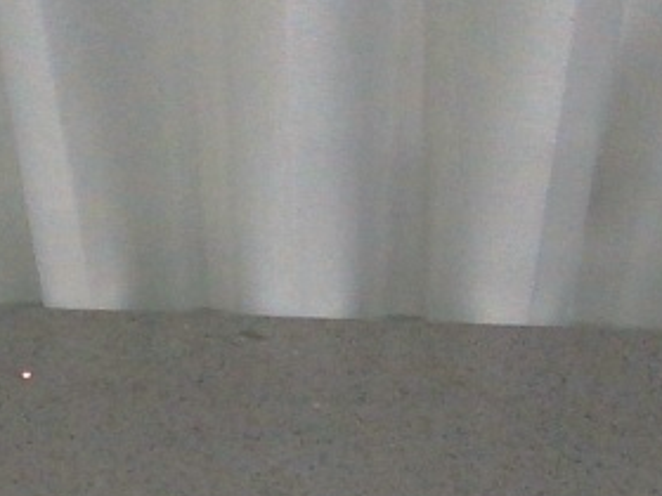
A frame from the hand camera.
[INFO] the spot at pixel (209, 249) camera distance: 63.2cm
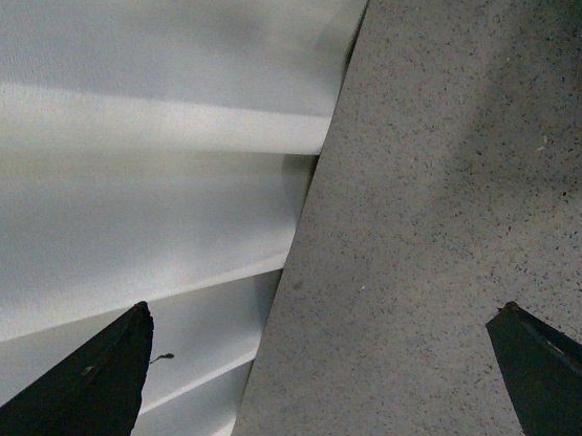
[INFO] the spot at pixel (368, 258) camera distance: 40.2cm
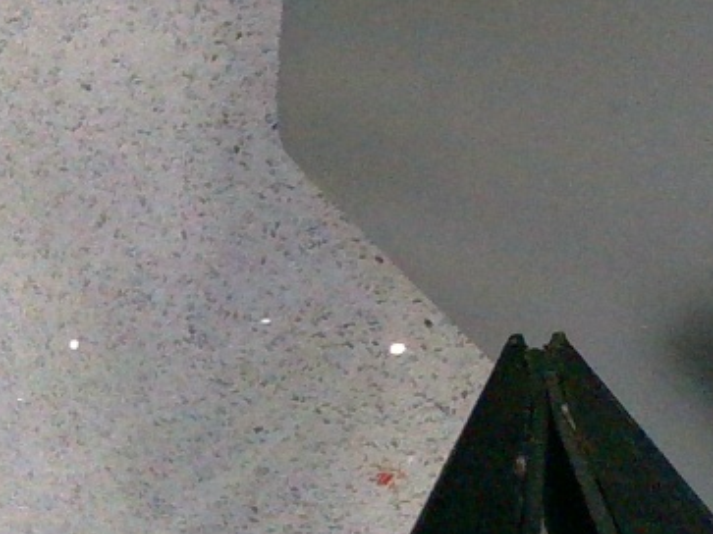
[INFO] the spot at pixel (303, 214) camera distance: 25.2cm
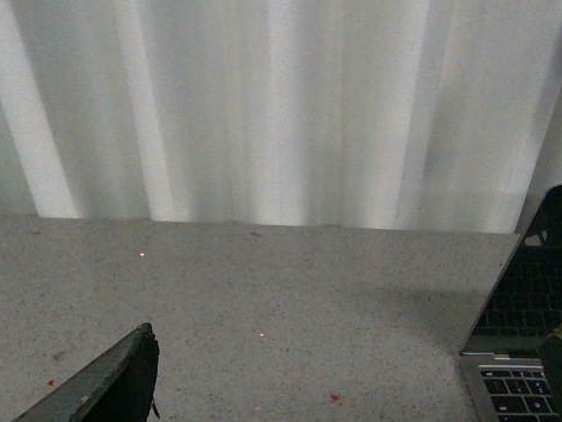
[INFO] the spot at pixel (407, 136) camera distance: 56.5cm
